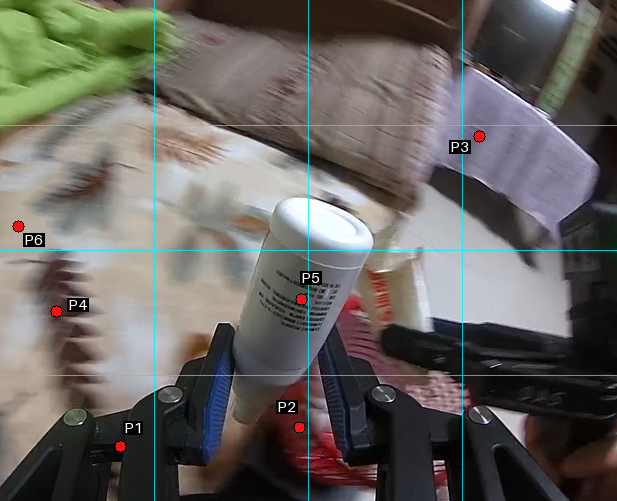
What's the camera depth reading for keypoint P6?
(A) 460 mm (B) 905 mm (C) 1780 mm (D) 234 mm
D
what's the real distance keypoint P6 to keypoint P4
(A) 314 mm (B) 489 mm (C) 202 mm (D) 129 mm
D
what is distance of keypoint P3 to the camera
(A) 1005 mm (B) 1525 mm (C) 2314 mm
B
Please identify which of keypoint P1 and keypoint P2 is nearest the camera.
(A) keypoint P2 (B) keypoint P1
B
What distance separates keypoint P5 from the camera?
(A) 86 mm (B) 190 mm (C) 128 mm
A
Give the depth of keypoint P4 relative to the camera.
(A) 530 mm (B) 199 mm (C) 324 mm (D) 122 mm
B
